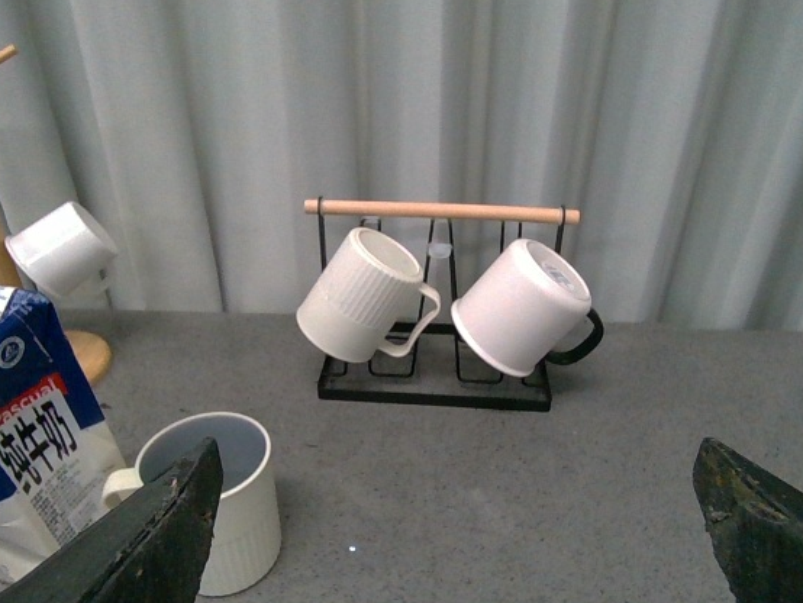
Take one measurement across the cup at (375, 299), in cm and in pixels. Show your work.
True size ≈ 11.5 cm
Endpoints: (336, 358), (408, 251)
Size in the image = √((408 - 336)² + (358 - 251)²) = 129 px
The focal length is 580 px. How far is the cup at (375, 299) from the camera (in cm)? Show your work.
Distance = focal length · true size / size in the image = 580 · 11.5 / 129 = 51.7 cm
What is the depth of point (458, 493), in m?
0.462
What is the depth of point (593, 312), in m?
0.503
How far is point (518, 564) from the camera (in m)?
0.406
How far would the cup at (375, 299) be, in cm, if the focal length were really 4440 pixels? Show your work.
Distance = focal length · true size / size in the image = 4440 · 11.5 / 129 = 395.8 cm
